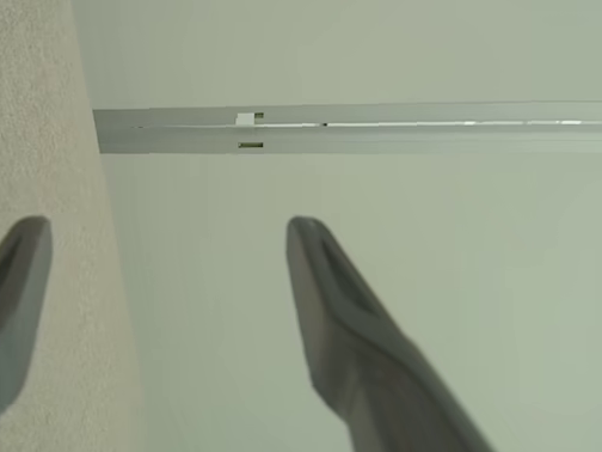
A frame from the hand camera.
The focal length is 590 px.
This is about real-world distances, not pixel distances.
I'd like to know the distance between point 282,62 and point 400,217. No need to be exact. Looks like 267 mm.
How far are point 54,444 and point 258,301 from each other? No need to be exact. Looks like 586 mm.
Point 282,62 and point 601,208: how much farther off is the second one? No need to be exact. Point 601,208 is 115 mm farther back.
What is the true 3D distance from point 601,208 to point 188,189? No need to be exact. approx 535 mm
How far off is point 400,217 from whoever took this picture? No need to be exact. The camera is 849 mm from point 400,217.
